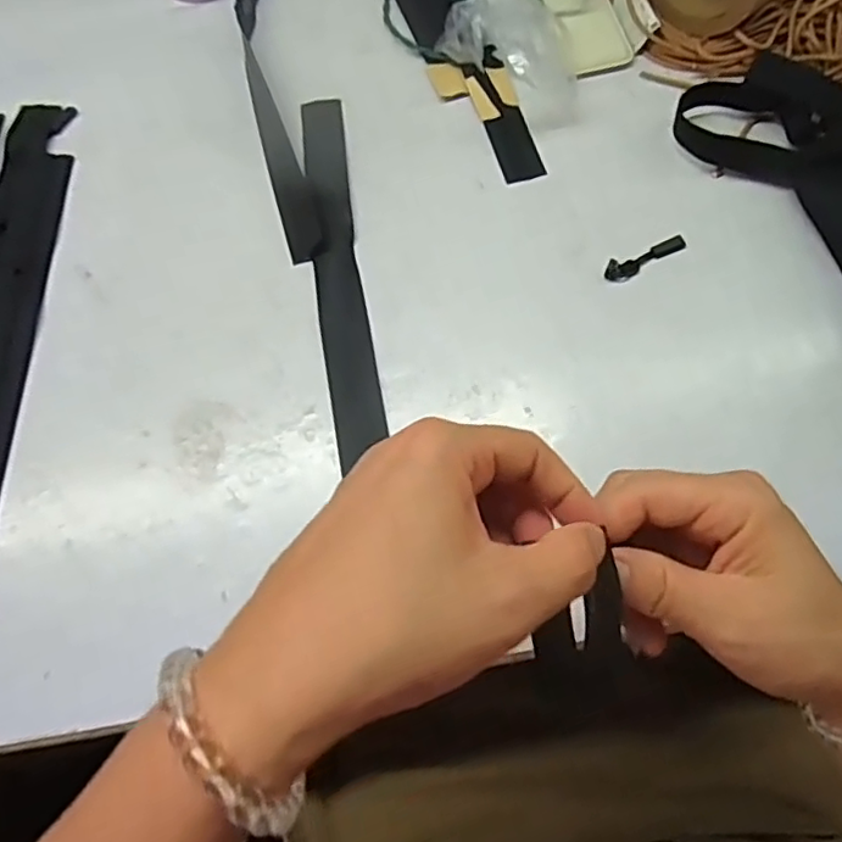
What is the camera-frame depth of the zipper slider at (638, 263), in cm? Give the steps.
Edges: (603, 275), (686, 245)
True size across the line of sight ≈ 6.0 cm
Apparent size = √((686 − 603)² + (275 − 245)²) = 88 px
Focal length ≈ 710 px
Depth = focal length × true size / apparent size = 710 × 6.0 / 88 = 48.4 cm
